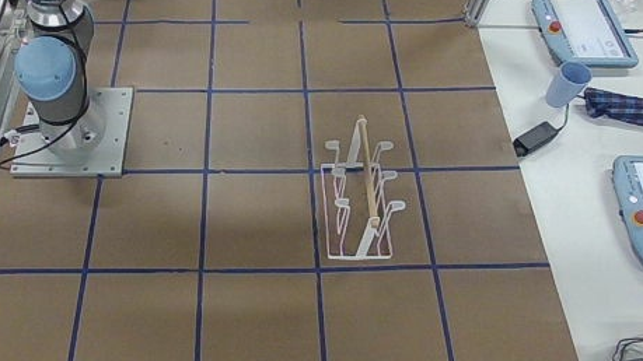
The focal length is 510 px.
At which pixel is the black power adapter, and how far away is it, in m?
(524, 144), 1.275 m
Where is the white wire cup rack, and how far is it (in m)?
(359, 214), 1.120 m
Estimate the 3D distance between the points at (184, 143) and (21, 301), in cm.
48.9
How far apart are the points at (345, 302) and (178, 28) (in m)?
0.864
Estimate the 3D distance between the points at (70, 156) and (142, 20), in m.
0.474
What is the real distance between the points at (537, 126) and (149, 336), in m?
1.076
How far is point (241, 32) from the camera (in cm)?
139.5
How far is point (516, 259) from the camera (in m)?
1.063
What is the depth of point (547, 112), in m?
1.350
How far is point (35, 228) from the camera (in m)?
1.112
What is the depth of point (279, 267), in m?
1.063
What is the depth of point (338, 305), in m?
1.023
